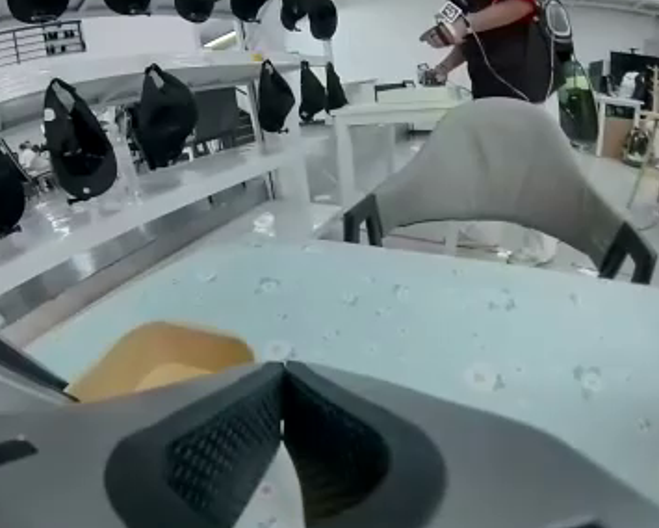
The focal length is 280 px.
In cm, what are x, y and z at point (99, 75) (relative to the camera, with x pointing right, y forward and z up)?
(-51.0, 41.2, 41.8)

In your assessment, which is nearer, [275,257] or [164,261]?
[275,257]

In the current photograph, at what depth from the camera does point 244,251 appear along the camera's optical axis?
34.9 cm

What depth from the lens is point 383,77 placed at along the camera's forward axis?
3.757 metres

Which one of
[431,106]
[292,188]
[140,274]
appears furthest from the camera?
[292,188]

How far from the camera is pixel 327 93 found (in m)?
1.187

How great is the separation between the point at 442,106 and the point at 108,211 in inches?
45.16

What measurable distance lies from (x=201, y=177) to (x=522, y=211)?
0.886m

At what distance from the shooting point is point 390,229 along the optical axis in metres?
0.601

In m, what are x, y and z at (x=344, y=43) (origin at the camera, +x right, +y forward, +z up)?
(0.348, 3.639, 3.419)

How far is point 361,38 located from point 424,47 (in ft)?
3.200

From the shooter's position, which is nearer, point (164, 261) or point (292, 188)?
point (164, 261)

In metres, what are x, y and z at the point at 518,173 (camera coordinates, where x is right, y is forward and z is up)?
(0.411, 0.537, 0.179)

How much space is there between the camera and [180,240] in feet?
4.584

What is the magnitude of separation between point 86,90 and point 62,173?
29.0cm

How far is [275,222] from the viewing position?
1577mm

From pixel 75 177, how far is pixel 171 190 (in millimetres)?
294

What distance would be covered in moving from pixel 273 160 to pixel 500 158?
30.32 inches

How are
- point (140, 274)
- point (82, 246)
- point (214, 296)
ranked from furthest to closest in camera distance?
1. point (140, 274)
2. point (82, 246)
3. point (214, 296)

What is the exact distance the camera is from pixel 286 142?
1.150 m

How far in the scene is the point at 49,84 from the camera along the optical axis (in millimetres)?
319

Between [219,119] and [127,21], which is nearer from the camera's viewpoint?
[219,119]

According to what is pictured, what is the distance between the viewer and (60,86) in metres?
0.340
